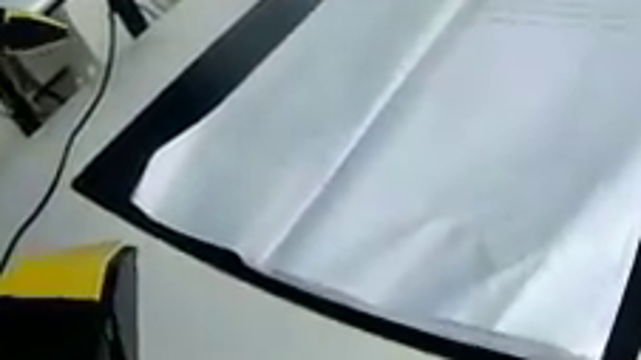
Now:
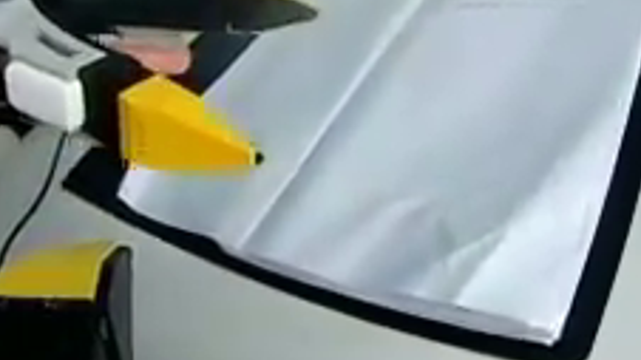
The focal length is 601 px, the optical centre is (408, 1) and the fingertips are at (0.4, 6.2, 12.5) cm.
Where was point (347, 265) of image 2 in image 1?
[381, 285]
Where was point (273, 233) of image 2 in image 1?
[300, 249]
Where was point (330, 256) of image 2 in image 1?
[362, 275]
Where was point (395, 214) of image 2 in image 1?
[431, 234]
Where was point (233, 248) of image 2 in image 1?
[256, 262]
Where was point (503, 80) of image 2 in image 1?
[539, 101]
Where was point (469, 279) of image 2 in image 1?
[509, 304]
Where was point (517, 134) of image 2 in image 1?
[555, 156]
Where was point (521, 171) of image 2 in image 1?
[561, 194]
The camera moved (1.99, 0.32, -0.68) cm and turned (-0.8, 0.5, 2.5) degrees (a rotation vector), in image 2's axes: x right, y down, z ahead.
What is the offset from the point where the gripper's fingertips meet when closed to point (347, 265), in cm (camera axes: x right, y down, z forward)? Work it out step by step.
Match in image 1: (381, 285)
Lens distortion: too large to triangulate
Depth by eye ≈ 27.7 cm
Right of the camera ≈ -3.0 cm
Down from the camera ≈ 13.1 cm
Offset = (right, down, depth) − fingertips = (-3.0, 13.1, 27.7) − (0.4, 6.2, 12.5) = (-3.4, 6.9, 15.2) cm
Is that point where the fingertips would close? no
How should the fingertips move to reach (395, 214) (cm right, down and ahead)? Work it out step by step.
Match in image 1: (431, 234)
Lens distortion: small
Corrected for the turn = (431, 234) rotated by (0.8, -0.5, -2.5) degrees = (436, 223)
Disparity in x = 436 − 395 = 41 px
Pixels from centre = 436 − 408 = 28 px
Depth = (focal length × move right − pixels from centre × move ahead) / disparity = (601 × 1.99 − 28 × (-0.68)) / 41 = (1195.99 − (-19.04)) / 41 = 1215.03 / 41 = 29.6 cm
Right of the camera ≈ -0.7 cm
Down from the camera ≈ 10.9 cm
Offset = (right, down, depth) − fingertips = (-0.7, 10.9, 29.6) − (0.4, 6.2, 12.5) = (-1.1, 4.7, 17.1) cm
Is that point where the fingertips would close? no
